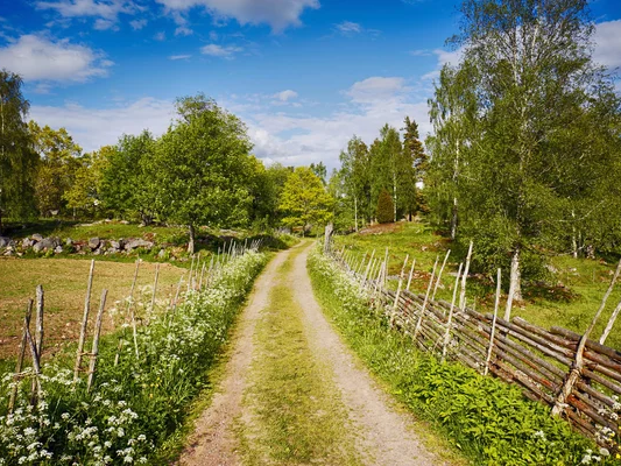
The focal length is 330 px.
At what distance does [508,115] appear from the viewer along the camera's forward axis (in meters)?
17.8

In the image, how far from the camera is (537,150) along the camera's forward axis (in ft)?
57.5

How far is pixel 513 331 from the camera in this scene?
24.0 feet

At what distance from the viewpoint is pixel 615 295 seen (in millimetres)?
18238

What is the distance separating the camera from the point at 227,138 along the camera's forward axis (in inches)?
1428

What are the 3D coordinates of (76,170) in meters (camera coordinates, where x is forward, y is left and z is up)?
(50.14, 35.06, 9.33)

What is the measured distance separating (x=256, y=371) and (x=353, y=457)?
4116 millimetres

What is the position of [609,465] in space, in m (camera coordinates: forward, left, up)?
(4.70, -4.32, -3.35)

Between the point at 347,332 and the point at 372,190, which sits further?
the point at 372,190

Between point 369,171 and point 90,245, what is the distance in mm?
40555

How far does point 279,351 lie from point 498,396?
21.2 ft

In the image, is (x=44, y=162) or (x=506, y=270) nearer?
(x=506, y=270)

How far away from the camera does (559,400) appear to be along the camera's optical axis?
5884mm

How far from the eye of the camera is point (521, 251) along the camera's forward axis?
18186 mm

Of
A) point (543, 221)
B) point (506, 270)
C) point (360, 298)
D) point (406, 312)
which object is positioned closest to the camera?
point (406, 312)

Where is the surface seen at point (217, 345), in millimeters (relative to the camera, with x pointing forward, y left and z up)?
(10808, 3026, -3659)

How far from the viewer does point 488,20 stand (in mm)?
18450

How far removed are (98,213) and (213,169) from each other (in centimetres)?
3472

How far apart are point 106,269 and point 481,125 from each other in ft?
94.7

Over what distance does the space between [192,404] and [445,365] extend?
5835 millimetres

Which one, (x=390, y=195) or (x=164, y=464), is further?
(x=390, y=195)

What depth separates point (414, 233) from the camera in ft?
140

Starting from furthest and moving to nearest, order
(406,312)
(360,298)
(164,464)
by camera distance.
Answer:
1. (360,298)
2. (406,312)
3. (164,464)
